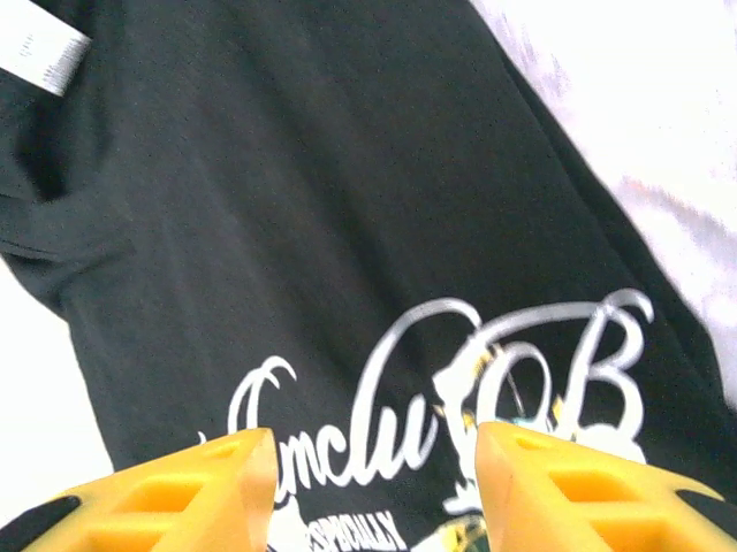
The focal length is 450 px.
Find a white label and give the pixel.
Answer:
[40,46]

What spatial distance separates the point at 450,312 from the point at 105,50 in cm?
20.4

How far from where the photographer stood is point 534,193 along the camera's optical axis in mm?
136

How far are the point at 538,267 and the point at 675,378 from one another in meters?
0.05

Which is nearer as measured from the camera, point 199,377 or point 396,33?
point 396,33

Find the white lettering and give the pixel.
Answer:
[438,391]

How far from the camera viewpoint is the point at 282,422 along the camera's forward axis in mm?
176

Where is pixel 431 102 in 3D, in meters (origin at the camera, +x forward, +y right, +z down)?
(0.148, 0.020, -0.057)

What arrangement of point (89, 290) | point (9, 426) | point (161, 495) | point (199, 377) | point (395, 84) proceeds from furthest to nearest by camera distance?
point (9, 426), point (89, 290), point (199, 377), point (395, 84), point (161, 495)

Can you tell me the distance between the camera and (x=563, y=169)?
0.439ft

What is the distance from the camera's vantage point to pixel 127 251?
0.22 m

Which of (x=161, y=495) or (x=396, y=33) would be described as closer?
(x=161, y=495)

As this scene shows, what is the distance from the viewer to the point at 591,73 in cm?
13.7

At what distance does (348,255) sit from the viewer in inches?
6.29

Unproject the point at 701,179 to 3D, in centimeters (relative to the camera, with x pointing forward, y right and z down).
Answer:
(12.5, 9.3, -2.7)

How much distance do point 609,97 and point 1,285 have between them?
344 millimetres

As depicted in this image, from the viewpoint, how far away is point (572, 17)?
139mm

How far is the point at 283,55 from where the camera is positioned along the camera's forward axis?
0.17 m

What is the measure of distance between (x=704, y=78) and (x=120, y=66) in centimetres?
22.9
